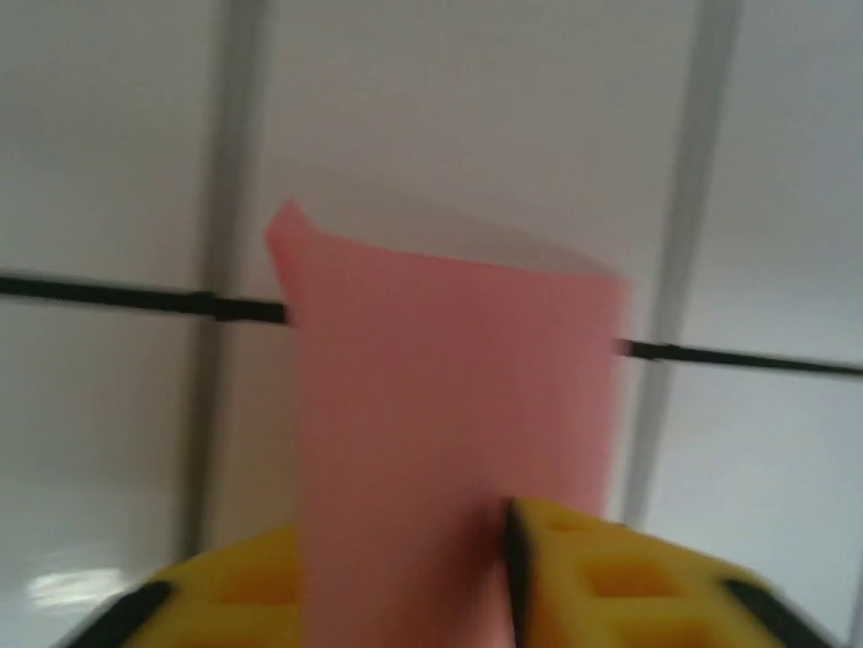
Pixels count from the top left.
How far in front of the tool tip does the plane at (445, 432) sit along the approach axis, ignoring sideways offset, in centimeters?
Roughly 1.2 cm ahead of the tips.
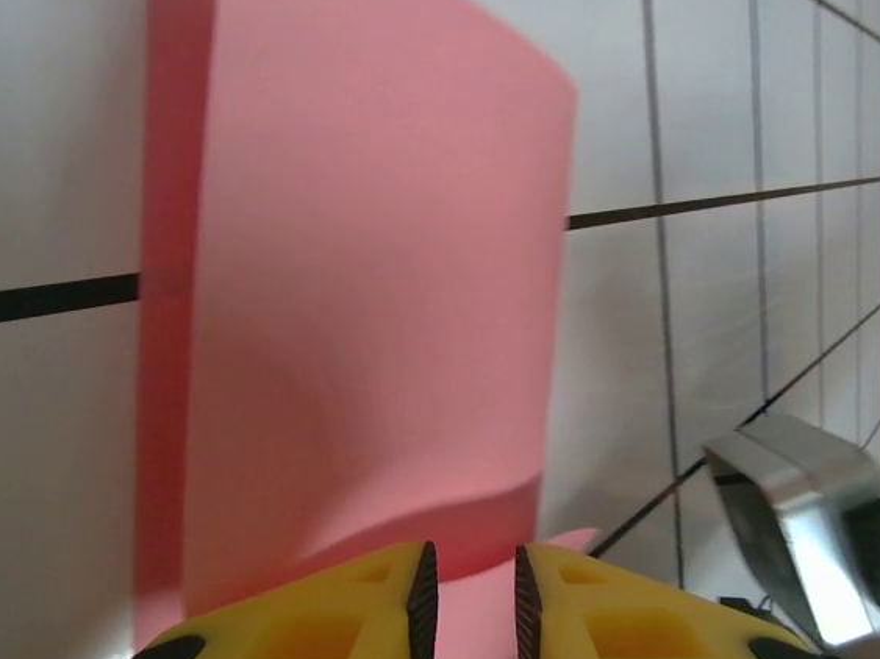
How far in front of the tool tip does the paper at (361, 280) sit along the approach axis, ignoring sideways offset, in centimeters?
Roughly 4.5 cm ahead of the tips.
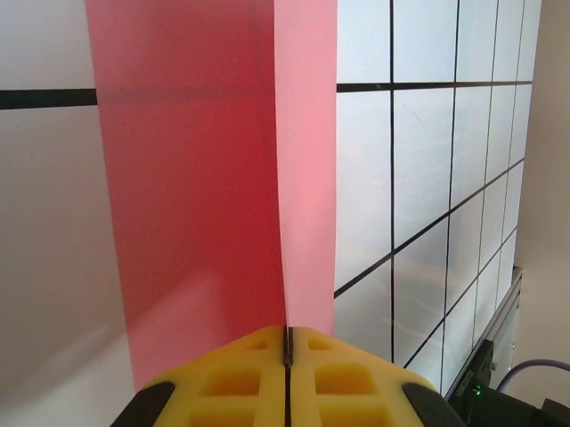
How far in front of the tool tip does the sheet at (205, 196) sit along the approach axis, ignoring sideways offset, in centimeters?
Roughly 3.7 cm ahead of the tips.
